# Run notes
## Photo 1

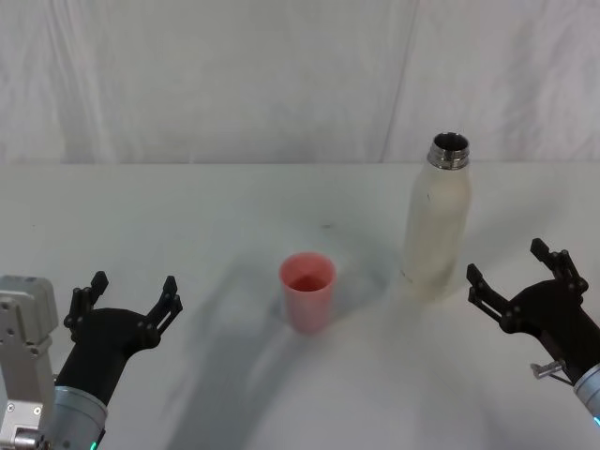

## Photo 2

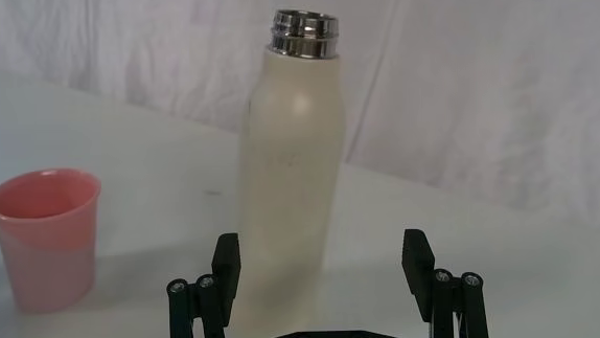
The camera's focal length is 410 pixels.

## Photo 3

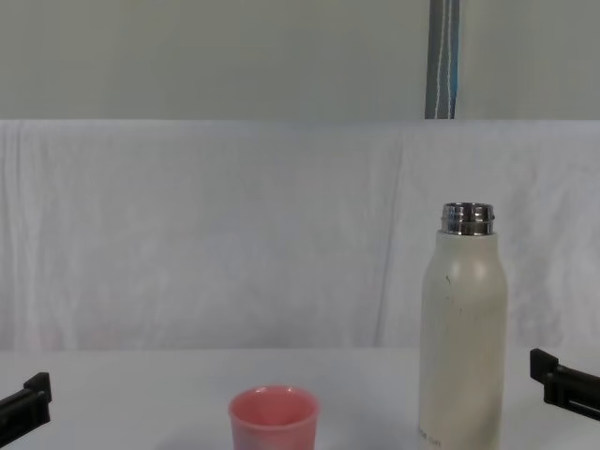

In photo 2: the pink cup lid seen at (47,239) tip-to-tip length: 10.0 cm
